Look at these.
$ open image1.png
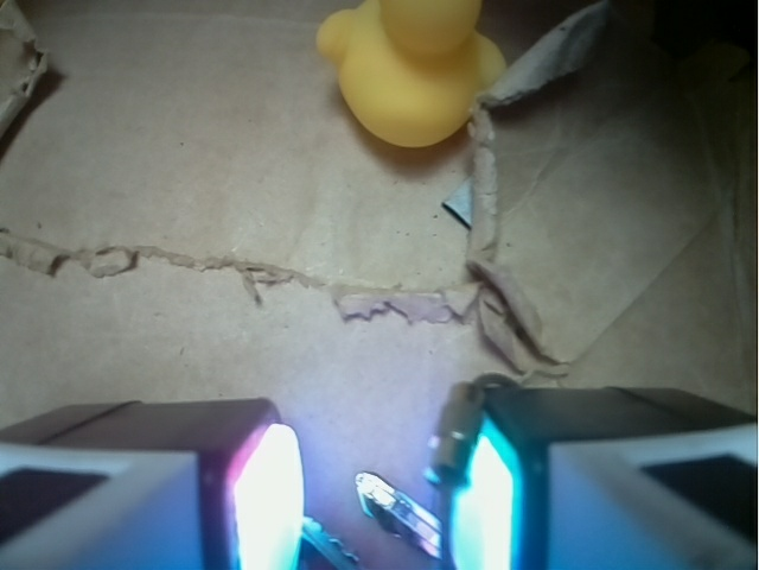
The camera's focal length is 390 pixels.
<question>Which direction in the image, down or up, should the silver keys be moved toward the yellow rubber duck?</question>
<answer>Up.</answer>
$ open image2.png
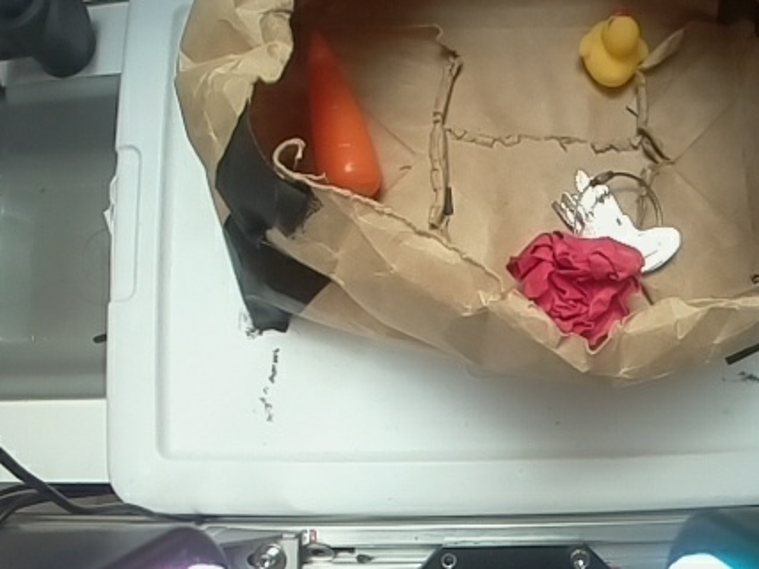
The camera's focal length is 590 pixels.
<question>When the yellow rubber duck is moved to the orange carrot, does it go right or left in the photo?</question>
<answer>Left.</answer>
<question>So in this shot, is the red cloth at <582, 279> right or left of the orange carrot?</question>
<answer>Right.</answer>
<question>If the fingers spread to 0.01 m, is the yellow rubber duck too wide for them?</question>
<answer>Yes.</answer>
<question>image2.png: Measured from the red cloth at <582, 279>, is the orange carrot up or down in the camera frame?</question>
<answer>Up.</answer>
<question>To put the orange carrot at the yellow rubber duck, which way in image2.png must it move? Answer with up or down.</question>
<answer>Up.</answer>
